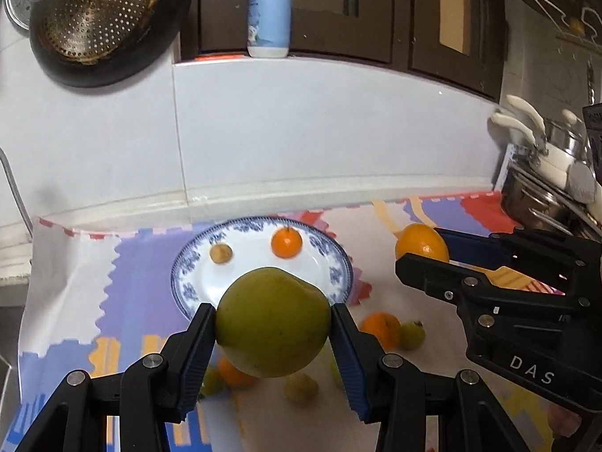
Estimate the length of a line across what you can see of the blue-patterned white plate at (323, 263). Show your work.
Actual size ≈ 22.2 cm
Edges: (172, 272), (346, 255)
Size in pixels = sqrt((346 - 172)^2 + (272 - 255)^2) = 175 px
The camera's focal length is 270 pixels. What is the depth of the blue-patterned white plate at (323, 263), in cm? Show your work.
Distance from the camera = focal length * actual size / size in pixels = 270 * 22.2 / 175 = 34.3 cm
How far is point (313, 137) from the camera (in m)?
0.386
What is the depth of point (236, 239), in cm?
38.2
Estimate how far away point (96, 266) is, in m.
0.336
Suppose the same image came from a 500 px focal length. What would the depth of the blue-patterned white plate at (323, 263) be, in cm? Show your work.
Distance from the camera = focal length * actual size / size in pixels = 500 * 22.2 / 175 = 63.4 cm
